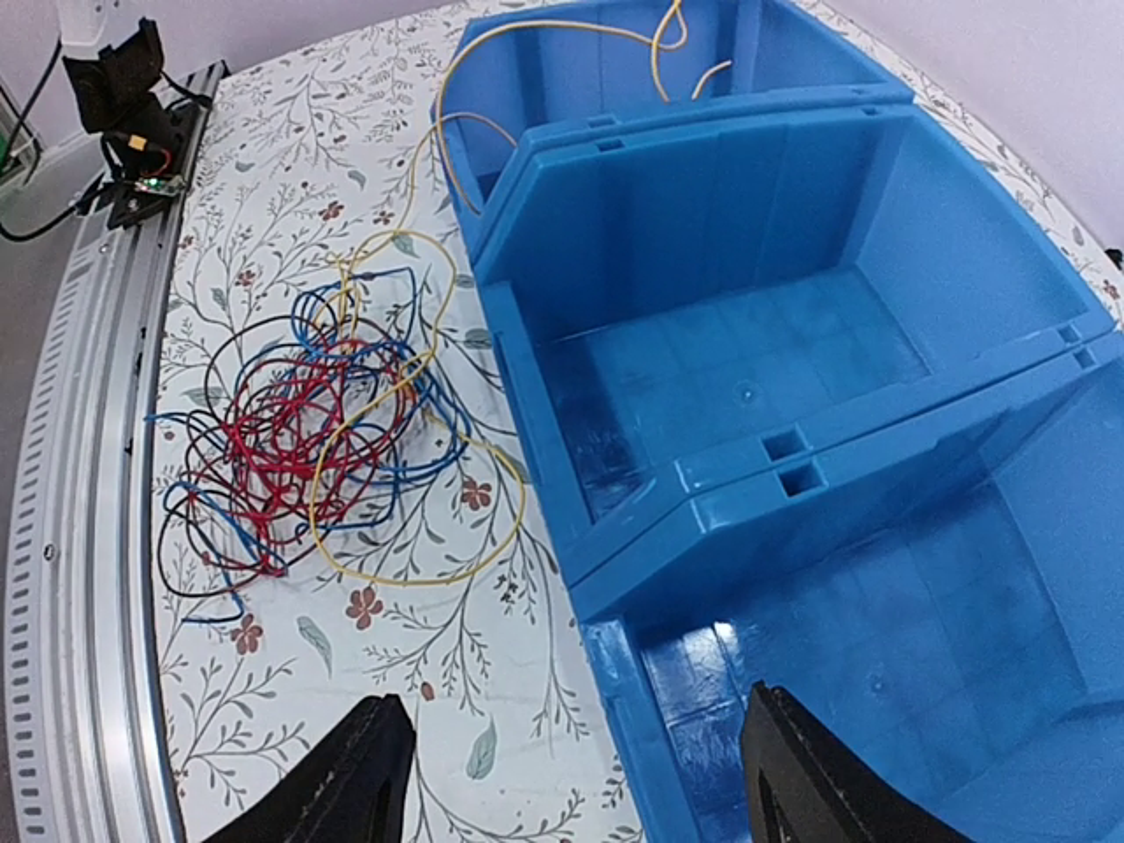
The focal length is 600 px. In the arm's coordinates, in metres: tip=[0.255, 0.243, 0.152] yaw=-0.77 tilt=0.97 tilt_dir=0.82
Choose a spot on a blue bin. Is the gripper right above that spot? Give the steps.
Blue bin: pixel (931, 592)
Where the gripper would land: (587, 729)
Gap right in the picture ≈ 0.161 m
Gap up in the picture ≈ 0.042 m
Picture right, in the arm's axes = (cos(yaw), sin(yaw)) = (cos(-0.77), sin(-0.77)) = (0.718, -0.696)
Picture up, in the arm's axes = (-sin(yaw), cos(yaw)) = (0.696, 0.718)
Move = gap right × picture right + gap up × picture up = 0.161 × (0.718, -0.696) + 0.042 × (0.696, 0.718) = (0.145, -0.082) m
Goal = tip + move = (0.255, 0.243) + (0.145, -0.082) = (0.400, 0.161) m
Length of the move = √(0.145² + (-0.082)²) = 0.167 m
Lined up (within 0.02 m)? 0.167 ≥ 0.02, so no
